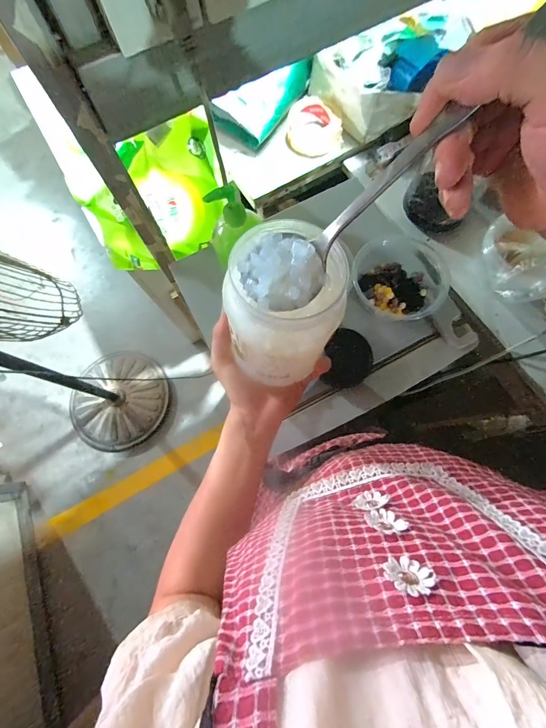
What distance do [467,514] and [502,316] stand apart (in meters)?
0.513

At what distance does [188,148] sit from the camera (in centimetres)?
52.4

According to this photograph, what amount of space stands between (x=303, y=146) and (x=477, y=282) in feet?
1.496

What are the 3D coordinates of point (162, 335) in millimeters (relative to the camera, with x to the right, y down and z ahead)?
(-537, -137, 1499)

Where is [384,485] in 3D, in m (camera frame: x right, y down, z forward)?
(0.099, 0.107, 0.272)

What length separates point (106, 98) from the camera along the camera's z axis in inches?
13.21

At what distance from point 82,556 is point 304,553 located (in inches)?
54.49

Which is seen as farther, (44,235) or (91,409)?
(44,235)

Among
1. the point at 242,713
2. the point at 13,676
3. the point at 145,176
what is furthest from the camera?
the point at 13,676

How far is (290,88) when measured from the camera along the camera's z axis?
63.5 cm

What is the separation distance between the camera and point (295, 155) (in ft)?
2.194

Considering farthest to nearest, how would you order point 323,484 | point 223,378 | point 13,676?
1. point 13,676
2. point 223,378
3. point 323,484

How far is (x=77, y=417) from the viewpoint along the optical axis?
1259mm

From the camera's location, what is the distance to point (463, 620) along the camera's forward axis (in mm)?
156

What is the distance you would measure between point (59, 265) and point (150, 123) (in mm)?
1425

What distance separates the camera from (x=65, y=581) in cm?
115.2

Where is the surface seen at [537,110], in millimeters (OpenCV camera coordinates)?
(128, -123, 150)

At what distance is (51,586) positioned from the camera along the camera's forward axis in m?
1.138

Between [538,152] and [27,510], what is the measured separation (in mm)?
1634

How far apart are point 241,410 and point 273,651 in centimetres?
19.7

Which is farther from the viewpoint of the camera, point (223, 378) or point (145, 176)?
point (145, 176)

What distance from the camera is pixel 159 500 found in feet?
4.399

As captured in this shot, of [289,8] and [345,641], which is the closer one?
[345,641]
